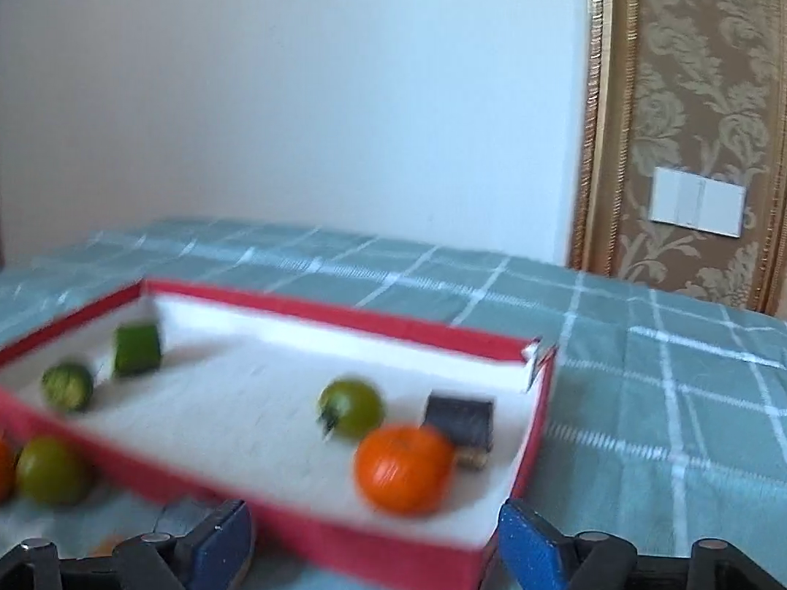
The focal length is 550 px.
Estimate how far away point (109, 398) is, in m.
0.305
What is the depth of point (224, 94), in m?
0.855
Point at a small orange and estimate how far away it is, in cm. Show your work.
Pixel: (402, 466)
Edges: (354, 465), (451, 473)
Size in the image = √((451 − 354)² + (473 − 465)²) = 97 px
Actual size ≈ 4.1 cm
Distance from the camera = focal length × actual size / size in the image = 550 × 4.1 / 97 = 23.2 cm
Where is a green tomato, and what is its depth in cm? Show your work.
Pixel: (350, 407)
Edges: (318, 408), (384, 408)
Size in the image = 384 − 318 = 66 px
Actual size ≈ 3.3 cm
Distance from the camera = focal length × actual size / size in the image = 550 × 3.3 / 66 = 27.5 cm
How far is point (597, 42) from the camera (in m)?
0.650
